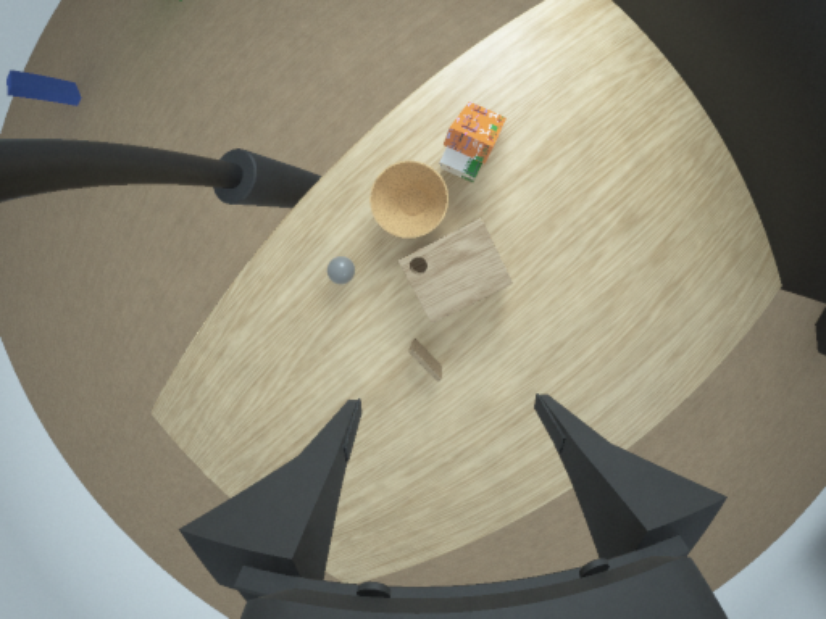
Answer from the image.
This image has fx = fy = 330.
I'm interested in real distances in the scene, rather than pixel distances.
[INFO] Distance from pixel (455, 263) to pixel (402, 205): 4.6 in
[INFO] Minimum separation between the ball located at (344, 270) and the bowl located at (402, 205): 2.8 in
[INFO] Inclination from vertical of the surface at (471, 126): 46 degrees
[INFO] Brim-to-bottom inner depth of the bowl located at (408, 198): 1.9 in
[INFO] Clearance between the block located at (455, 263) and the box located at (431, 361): 1.8 in
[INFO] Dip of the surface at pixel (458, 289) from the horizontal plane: 0 degrees
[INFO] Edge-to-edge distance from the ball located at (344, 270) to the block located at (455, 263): 2.7 in
